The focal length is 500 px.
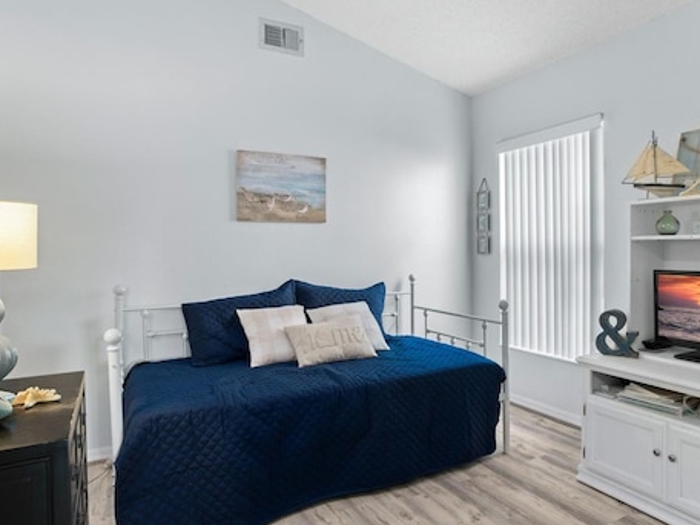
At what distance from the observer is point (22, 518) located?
1.32 meters

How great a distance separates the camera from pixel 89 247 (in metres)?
3.12

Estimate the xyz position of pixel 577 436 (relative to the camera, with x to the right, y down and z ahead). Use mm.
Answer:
(1520, 1158, 3243)

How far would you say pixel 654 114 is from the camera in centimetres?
284

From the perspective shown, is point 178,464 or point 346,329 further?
point 346,329

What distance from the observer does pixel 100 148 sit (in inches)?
123

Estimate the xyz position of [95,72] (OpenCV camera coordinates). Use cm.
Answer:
(-150, -113, 310)

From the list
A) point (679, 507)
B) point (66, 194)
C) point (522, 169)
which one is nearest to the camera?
point (679, 507)

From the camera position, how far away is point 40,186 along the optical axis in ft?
9.87

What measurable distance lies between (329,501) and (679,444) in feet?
5.48

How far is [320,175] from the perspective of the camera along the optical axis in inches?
146

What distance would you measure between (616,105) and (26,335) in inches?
149

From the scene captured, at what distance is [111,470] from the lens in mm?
3051

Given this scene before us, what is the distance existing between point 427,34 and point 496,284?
2.04 m

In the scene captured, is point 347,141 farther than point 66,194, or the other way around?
point 347,141

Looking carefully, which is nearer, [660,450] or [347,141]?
[660,450]

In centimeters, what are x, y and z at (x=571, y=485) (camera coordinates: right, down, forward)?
(118, 118, 260)

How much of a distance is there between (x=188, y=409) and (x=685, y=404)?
224 centimetres

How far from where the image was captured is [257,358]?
2946mm

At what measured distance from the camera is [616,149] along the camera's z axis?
3067mm

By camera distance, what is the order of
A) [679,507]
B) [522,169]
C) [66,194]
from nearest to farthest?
[679,507]
[66,194]
[522,169]

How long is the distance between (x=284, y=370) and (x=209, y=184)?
1.38m

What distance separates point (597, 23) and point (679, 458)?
2.50 m
